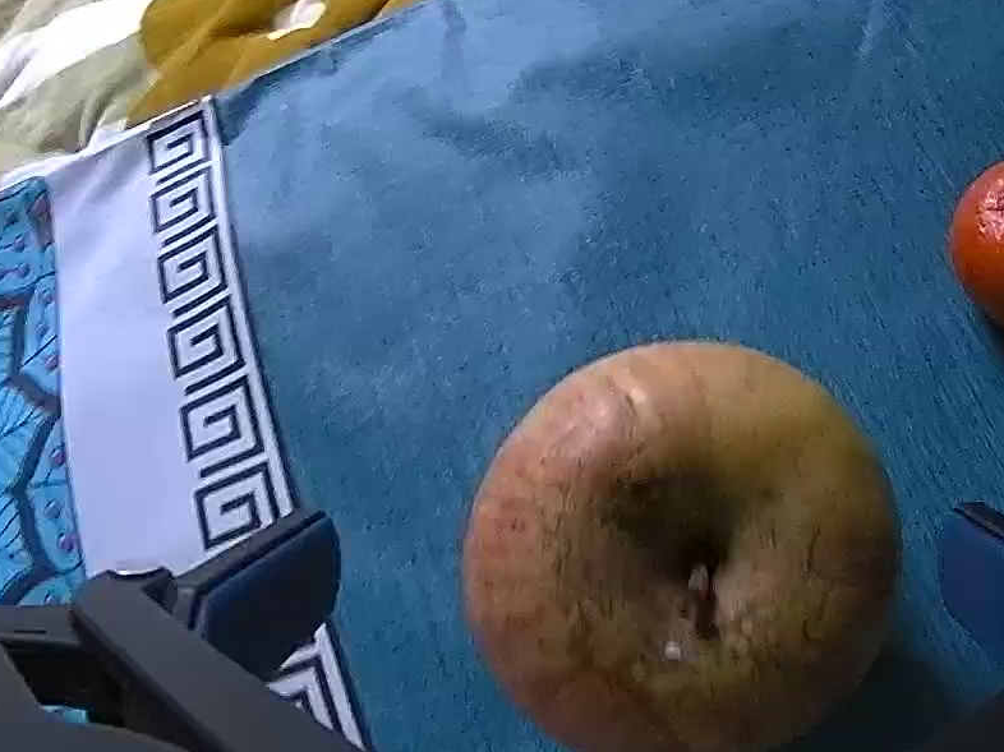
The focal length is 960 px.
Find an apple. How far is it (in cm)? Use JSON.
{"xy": [682, 530], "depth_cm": 13.9}
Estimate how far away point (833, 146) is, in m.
0.24
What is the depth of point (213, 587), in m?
0.10
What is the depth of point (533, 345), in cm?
22.2
